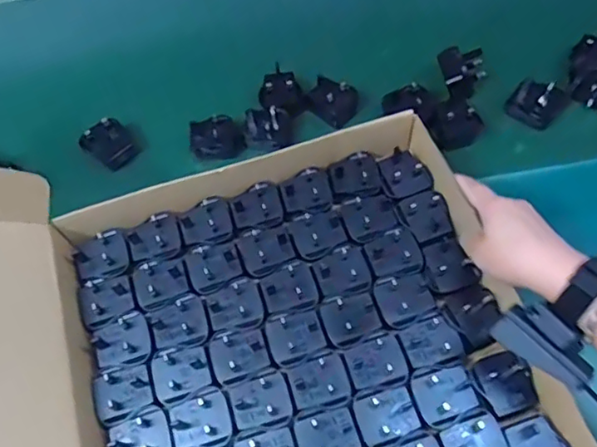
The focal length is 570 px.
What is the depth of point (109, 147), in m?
0.60
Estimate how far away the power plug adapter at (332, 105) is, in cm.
62.9
